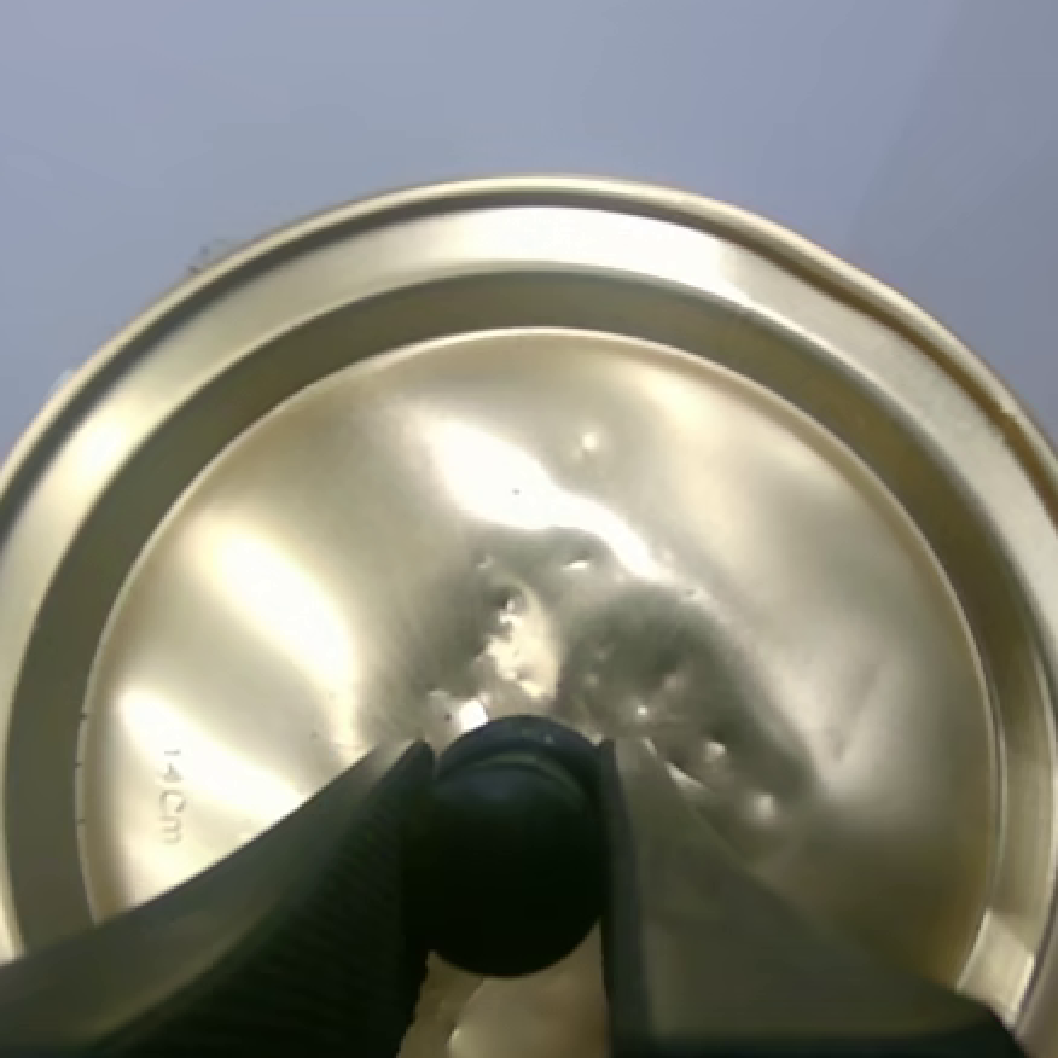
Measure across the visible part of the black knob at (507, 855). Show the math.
Real span: about 3.4 cm
Endpoints: (507, 718), (507, 977)
Span in the image = 977 - 718 = 259 px
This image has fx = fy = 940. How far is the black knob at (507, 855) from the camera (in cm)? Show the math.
Depth = focal length * real span / span in the image = 940 * 3.4 / 259 = 12.3 cm
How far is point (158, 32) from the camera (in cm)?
27.1
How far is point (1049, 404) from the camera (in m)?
0.526
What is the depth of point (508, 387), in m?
0.153
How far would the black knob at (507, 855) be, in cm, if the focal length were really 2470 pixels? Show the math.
Depth = focal length * real span / span in the image = 2470 * 3.4 / 259 = 32.4 cm
